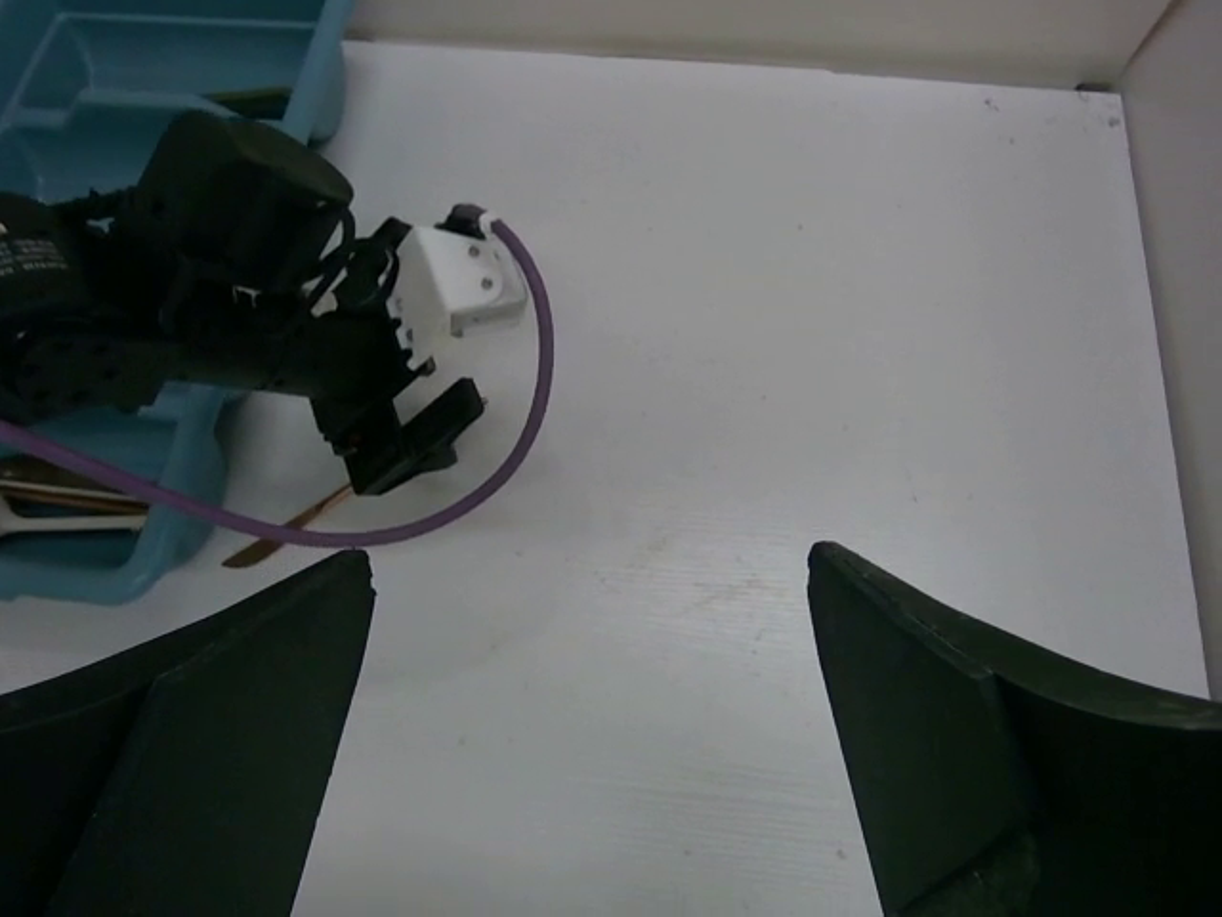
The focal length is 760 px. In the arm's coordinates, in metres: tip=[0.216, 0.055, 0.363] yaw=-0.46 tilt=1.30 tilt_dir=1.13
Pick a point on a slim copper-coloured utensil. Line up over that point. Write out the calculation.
Slim copper-coloured utensil: pixel (256, 553)
Where the gripper would land: (633, 725)
Gap right in the picture ≈ -0.251 m
Gap up in the picture ≈ 0.111 m
Picture right, in the arm's axes = (cos(yaw), sin(yaw)) = (cos(-0.46), sin(-0.46)) = (0.896, -0.444)
Picture up, in the arm's axes = (-sin(yaw), cos(yaw)) = (0.444, 0.896)
Move = gap right × picture right + gap up × picture up = -0.251 × (0.896, -0.444) + 0.111 × (0.444, 0.896) = (-0.176, 0.211) m
Target = tip + move = (0.216, 0.055) + (-0.176, 0.211) = (0.040, 0.266) m
Length of the move = √((-0.176)² + 0.211²) = 0.275 m
Lined up to begin with (within 0.02 m)? 0.275 ≥ 0.02, so no
